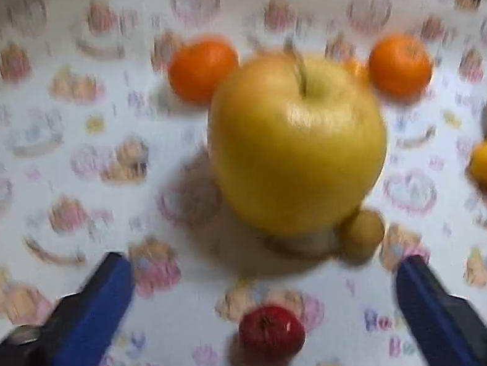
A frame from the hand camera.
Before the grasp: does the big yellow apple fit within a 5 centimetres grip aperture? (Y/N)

N.

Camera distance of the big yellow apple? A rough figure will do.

It's 15 centimetres away.

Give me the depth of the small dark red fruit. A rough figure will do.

Depth: 14 centimetres.

